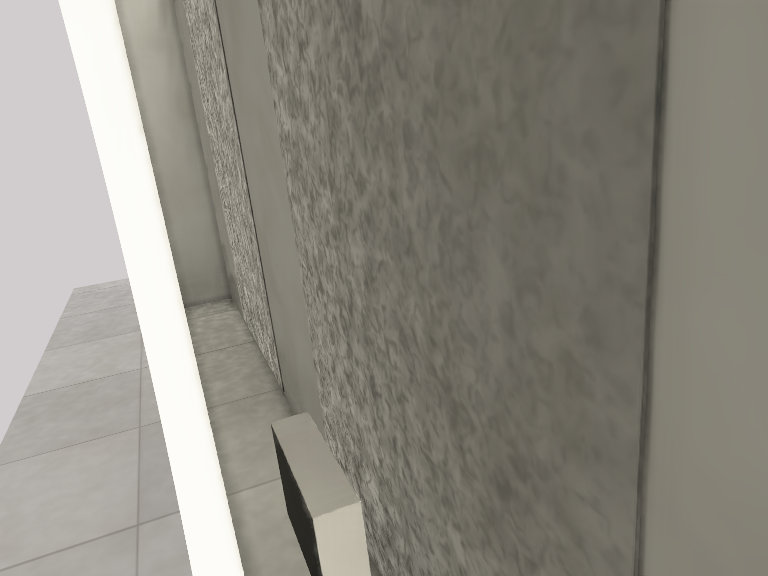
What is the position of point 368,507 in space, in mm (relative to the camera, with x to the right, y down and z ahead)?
(-36, 505, 1271)

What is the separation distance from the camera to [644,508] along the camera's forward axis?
1.421 ft

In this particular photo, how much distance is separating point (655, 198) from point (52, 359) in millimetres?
3198

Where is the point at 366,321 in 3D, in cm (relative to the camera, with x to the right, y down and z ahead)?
(-3.1, 6.0, 98.6)

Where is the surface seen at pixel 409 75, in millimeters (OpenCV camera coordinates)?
(29, -245, 636)

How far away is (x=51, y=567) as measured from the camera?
1.46m

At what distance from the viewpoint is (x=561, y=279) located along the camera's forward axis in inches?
18.12

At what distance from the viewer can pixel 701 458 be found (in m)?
0.37

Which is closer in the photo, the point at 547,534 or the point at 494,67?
the point at 494,67

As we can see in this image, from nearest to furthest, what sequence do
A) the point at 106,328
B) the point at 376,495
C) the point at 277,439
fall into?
the point at 277,439
the point at 376,495
the point at 106,328

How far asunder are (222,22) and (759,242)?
1806 mm

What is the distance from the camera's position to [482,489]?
27.05 inches

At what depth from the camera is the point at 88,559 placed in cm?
147.6

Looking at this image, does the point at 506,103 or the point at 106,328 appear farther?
the point at 106,328

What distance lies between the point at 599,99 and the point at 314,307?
104.0 cm

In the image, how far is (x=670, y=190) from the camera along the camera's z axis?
35.0cm

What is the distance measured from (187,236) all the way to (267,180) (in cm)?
199.5

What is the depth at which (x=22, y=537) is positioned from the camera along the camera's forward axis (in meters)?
1.59

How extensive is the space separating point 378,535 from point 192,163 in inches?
106.12

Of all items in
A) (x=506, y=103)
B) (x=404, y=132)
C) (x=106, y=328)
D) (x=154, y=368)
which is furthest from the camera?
(x=106, y=328)

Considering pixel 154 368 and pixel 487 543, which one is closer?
pixel 154 368

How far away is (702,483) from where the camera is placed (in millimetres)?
375

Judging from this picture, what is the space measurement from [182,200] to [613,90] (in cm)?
329.3
